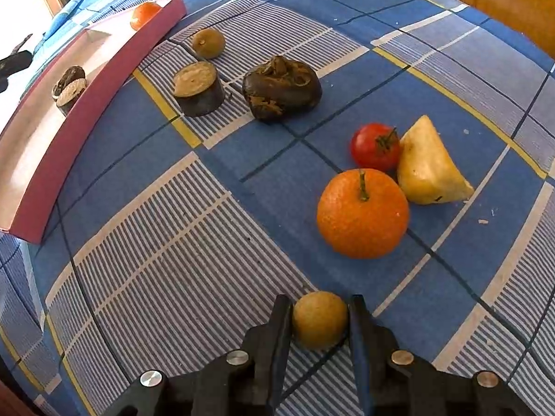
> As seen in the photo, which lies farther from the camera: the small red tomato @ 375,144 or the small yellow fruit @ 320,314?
the small red tomato
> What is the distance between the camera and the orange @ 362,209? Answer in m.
about 0.108 metres
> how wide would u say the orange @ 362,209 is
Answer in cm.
about 3.8 centimetres
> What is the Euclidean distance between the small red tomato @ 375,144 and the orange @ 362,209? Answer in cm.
about 4.3 centimetres
